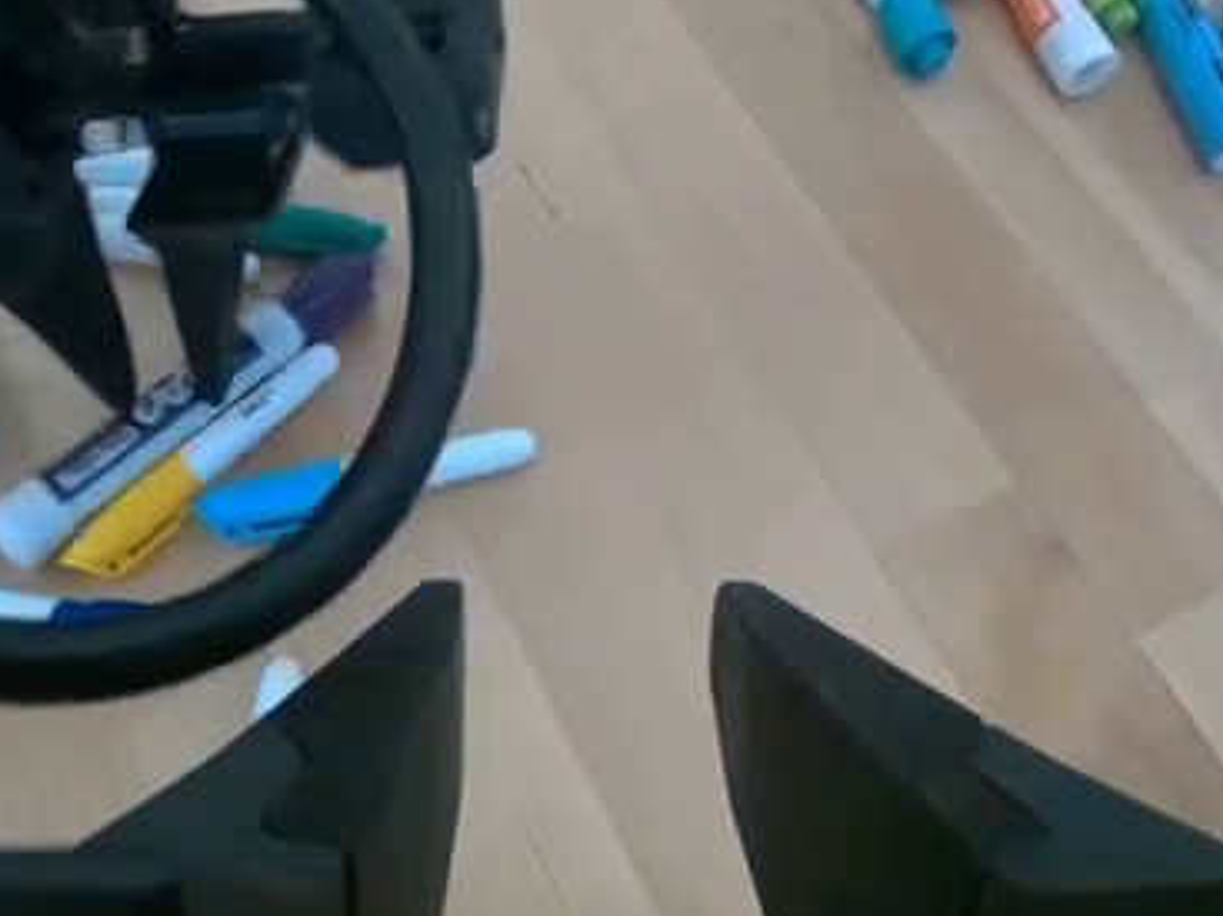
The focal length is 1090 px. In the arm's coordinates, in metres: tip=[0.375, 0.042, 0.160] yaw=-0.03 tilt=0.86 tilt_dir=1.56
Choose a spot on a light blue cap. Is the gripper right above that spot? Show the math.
Light blue cap: pixel (911, 14)
Where the gripper would land: (555, 880)
Gap right in the picture ≈ 0.118 m
Gap up in the picture ≈ 0.255 m
Picture right, in the arm's axes = (cos(yaw), sin(yaw)) = (cos(-0.03), sin(-0.03)) = (1.000, -0.030)
Picture up, in the arm's axes = (-sin(yaw), cos(yaw)) = (0.030, 1.000)
Move = gap right · picture right + gap up · picture up = 0.118 · (1.000, -0.030) + 0.255 · (0.030, 1.000) = (0.126, 0.251) m
New position = tip + move = (0.375, 0.042) + (0.126, 0.251) = (0.501, 0.293) m
Length of the move = √(0.126² + 0.251²) = 0.281 m
Lined up (within 0.02 m)? 0.281 ≥ 0.02, so no
